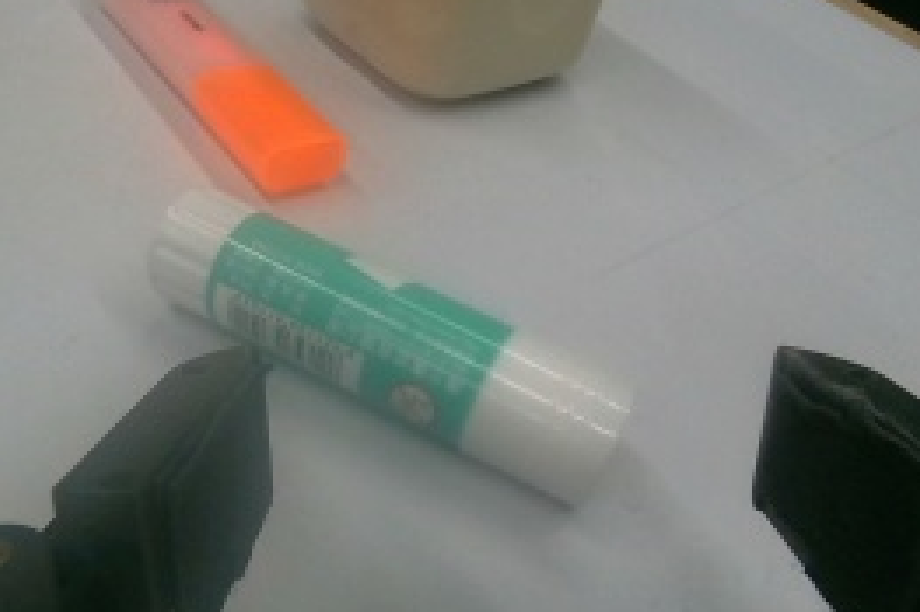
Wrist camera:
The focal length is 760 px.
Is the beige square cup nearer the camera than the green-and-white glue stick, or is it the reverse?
The green-and-white glue stick
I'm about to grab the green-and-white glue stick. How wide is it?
~0.9 inches
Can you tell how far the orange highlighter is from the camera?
~7.9 inches
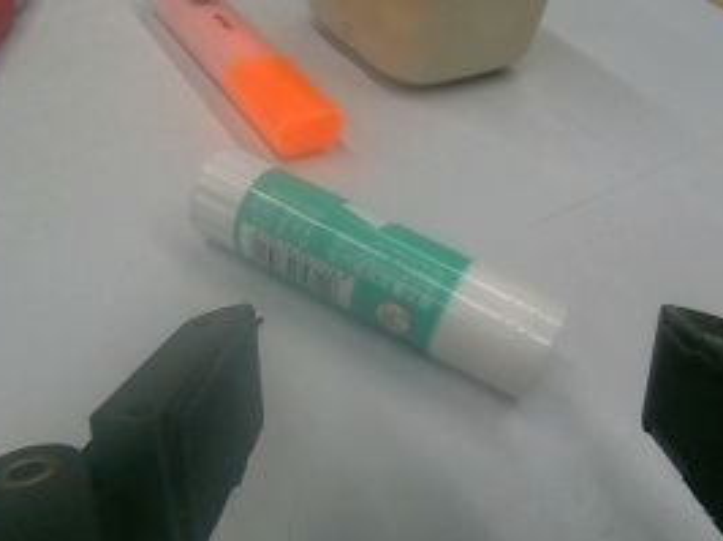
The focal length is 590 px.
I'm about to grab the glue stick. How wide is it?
~1.0 inches
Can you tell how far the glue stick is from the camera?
~5.4 inches
